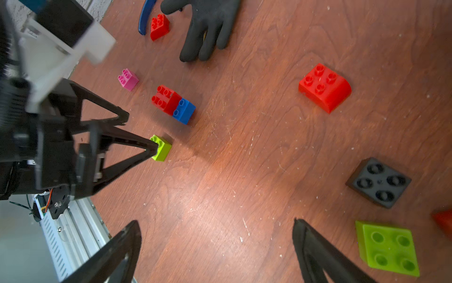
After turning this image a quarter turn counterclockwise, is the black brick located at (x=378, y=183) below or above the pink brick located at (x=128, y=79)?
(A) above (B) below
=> A
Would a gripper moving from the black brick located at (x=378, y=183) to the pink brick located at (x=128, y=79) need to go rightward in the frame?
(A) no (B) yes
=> A
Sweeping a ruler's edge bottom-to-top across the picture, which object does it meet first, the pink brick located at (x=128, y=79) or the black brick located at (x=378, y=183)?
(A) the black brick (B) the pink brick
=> A
